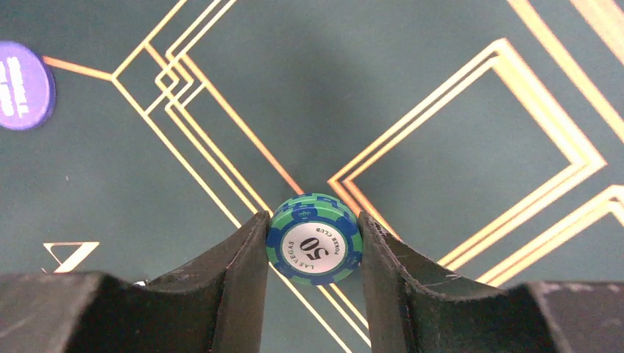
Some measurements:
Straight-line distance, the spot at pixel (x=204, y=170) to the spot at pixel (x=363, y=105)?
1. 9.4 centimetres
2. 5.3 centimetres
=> 1
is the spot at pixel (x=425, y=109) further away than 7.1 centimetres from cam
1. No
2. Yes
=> 2
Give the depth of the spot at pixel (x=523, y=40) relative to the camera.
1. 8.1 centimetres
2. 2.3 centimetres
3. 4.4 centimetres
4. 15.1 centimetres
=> 4
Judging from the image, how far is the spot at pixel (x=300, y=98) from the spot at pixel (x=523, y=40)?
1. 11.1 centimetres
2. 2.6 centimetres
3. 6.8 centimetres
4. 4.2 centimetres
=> 1
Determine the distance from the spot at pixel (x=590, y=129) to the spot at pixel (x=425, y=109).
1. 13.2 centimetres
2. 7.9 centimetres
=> 2
